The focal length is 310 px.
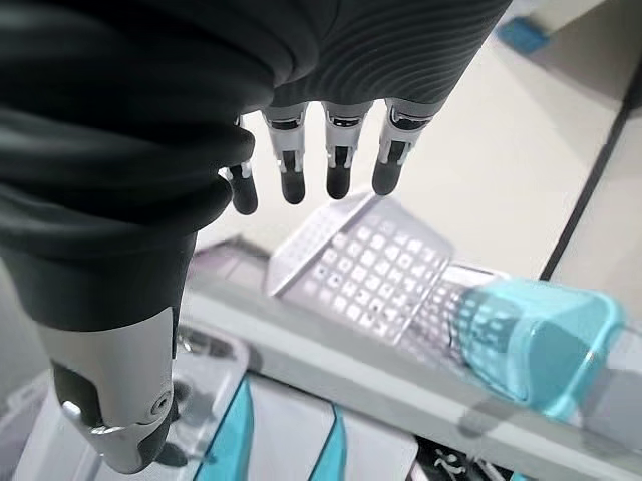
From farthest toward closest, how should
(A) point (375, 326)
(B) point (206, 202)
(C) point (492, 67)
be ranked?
(C) point (492, 67) → (A) point (375, 326) → (B) point (206, 202)

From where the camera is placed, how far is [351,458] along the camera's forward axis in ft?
0.853

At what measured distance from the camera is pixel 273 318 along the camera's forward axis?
27.9 cm

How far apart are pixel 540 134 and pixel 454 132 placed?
25.5cm

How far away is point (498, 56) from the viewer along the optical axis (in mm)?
846

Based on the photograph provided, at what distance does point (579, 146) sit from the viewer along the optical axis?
900 mm

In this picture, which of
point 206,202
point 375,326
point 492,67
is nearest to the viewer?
point 206,202

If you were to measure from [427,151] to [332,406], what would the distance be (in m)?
0.783

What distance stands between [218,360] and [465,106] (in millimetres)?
920

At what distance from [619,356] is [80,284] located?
49.6cm

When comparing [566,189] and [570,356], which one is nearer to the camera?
[570,356]

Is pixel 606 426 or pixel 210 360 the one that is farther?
pixel 606 426

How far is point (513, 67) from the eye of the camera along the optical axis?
854 millimetres

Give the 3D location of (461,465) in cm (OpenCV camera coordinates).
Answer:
(13.1, 19.7, 27.8)

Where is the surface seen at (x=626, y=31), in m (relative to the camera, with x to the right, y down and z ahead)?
(0.896, -0.616, 0.866)

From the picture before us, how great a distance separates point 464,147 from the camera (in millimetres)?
874

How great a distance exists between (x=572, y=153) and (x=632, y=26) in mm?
405

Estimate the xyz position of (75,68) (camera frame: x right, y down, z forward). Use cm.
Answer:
(-2.9, -2.1, 3.7)

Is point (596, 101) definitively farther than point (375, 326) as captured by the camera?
Yes

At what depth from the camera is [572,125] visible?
890 mm

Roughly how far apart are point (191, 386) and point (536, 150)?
1.051m

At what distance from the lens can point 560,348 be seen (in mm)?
350

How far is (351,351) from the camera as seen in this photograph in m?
0.288
